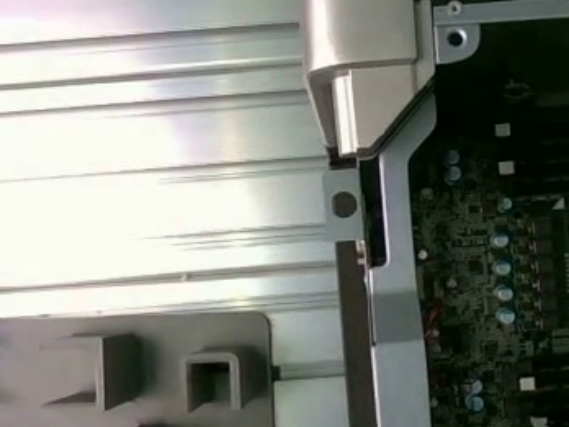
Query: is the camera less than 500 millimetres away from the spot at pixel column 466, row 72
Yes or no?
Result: Yes
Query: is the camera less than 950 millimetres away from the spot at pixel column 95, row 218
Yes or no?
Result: Yes
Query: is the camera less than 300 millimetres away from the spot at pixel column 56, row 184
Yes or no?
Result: No
